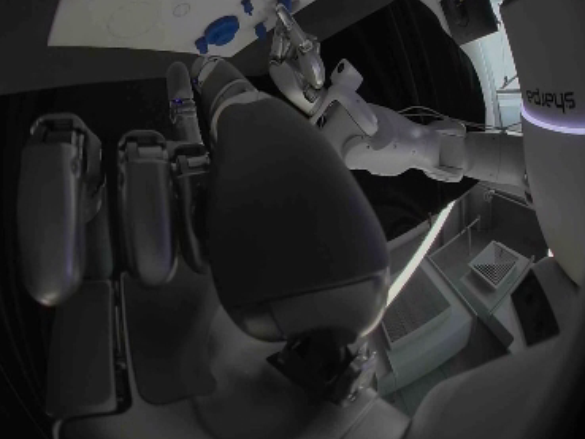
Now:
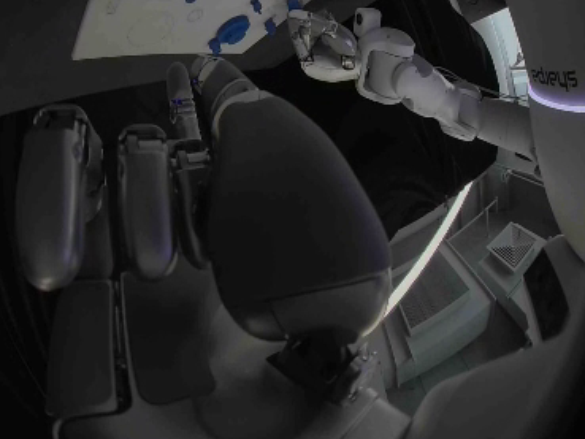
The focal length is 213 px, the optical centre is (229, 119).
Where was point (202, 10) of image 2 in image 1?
[189, 4]
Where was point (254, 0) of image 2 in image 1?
[245, 0]
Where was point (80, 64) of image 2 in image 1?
[55, 51]
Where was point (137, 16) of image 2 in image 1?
[118, 4]
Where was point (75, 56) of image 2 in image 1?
[50, 41]
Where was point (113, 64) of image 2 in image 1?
[92, 55]
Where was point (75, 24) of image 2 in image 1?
[52, 6]
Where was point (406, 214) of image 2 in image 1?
[388, 230]
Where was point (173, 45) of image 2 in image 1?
[157, 40]
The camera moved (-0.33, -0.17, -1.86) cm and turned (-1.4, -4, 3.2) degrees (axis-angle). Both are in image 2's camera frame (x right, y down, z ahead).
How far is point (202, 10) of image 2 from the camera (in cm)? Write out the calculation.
Same point in image 1: (189, 4)
Lens distortion: too large to triangulate
Depth by eye ≈ 27.0 cm
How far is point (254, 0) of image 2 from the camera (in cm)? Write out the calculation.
Same point in image 1: (245, 0)
Lens distortion: too large to triangulate
Depth by eye ≈ 30.5 cm
